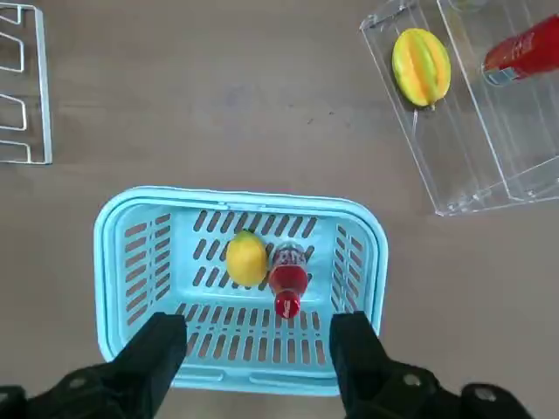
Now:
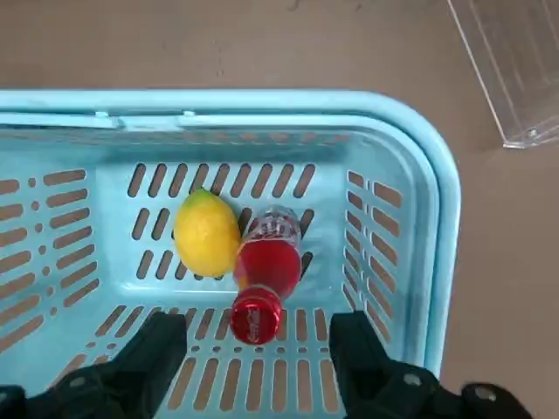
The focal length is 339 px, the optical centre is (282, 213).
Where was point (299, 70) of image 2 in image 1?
[310, 159]
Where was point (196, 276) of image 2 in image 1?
[233, 285]
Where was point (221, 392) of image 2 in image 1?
[257, 353]
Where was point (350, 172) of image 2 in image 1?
[339, 226]
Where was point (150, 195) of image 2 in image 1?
[208, 230]
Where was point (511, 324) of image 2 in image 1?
[440, 328]
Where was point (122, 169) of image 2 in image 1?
[192, 213]
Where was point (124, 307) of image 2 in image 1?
[185, 304]
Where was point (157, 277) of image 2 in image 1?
[207, 285]
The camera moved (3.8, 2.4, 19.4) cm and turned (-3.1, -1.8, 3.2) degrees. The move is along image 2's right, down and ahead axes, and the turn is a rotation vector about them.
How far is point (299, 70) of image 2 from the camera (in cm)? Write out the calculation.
Same point in image 1: (310, 159)
Lens distortion: small
With the camera's turn undone = (310, 159) rotated by (3.1, 1.8, -3.2) degrees = (317, 138)
Parallax in y = 138 - 70 = 68 px
Pixels from centre = 138 - 213 = -75 px
Depth = (focal length * move down - pixels from centre * move ahead) / parallax = (339 * 2.4 - (-75) * 19.4) / 68 = (813.6 - (-1455)) / 68 = 2268.6 / 68 = 33.4 cm
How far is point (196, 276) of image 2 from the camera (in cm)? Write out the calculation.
Same point in image 1: (233, 285)
Lens distortion: small
With the camera's turn undone = (233, 285) rotated by (3.1, 1.8, -3.2) degrees = (248, 268)
Parallax in x = 248 - 196 = 52 px
Pixels from centre = 248 - 282 = -34 px
Depth = (focal length * move right - pixels from centre * move ahead) / parallax = (339 * 3.8 - (-34) * 19.4) / 52 = (1288.2 - (-659.6)) / 52 = 1947.8 / 52 = 37.5 cm
